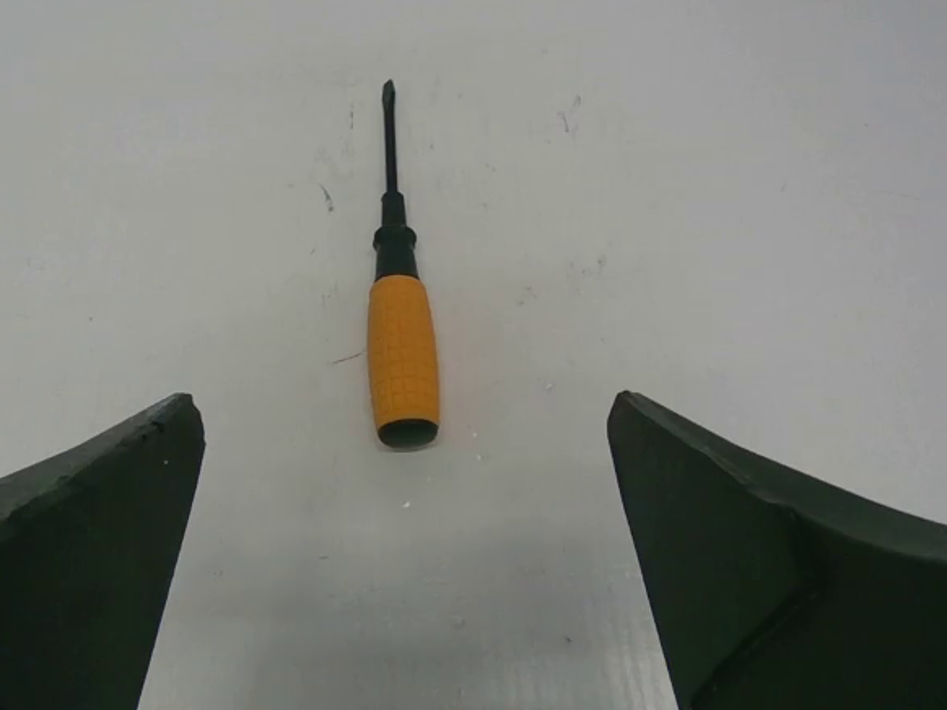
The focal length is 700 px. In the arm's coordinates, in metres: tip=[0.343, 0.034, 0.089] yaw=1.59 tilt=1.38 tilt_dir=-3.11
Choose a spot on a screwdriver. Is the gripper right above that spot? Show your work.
Screwdriver: at (402, 355)
Where the gripper would land: (429, 502)
Gap right in the picture ≈ -0.006 m
Gap up in the picture ≈ 0.040 m
Picture right, in the arm's axes = (cos(yaw), sin(yaw)) = (cos(1.59), sin(1.59)) = (-0.019, 1.000)
Picture up, in the arm's axes = (-sin(yaw), cos(yaw)) = (-1.000, -0.019)
Move = gap right * picture right + gap up * picture up = -0.006 * (-0.019, 1.000) + 0.040 * (-1.000, -0.019) = (-0.040, -0.007) m
New position = tip + move = (0.343, 0.034) + (-0.040, -0.007) = (0.303, 0.027) m
Length of the move = sqrt((-0.040)^2 + (-0.007)^2) = 0.041 m
Lined up (within 0.02 m)? 0.041 >= 0.02, so no
